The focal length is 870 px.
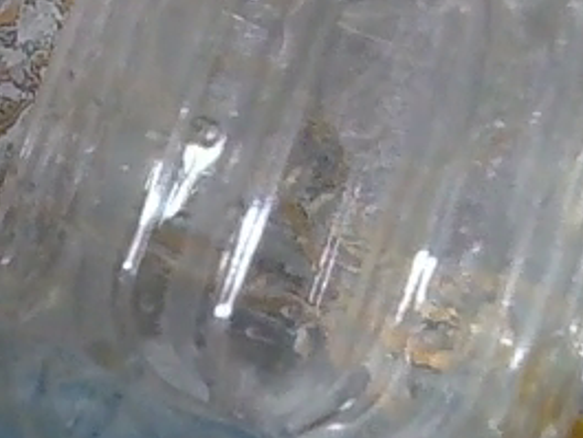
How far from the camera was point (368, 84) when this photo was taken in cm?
10.7

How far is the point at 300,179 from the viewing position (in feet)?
0.347

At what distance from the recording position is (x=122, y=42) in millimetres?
109

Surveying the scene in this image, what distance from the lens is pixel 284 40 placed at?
0.344ft

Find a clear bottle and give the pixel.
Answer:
(344, 146)

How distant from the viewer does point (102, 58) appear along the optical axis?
11.0 centimetres

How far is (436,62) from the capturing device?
0.109 meters
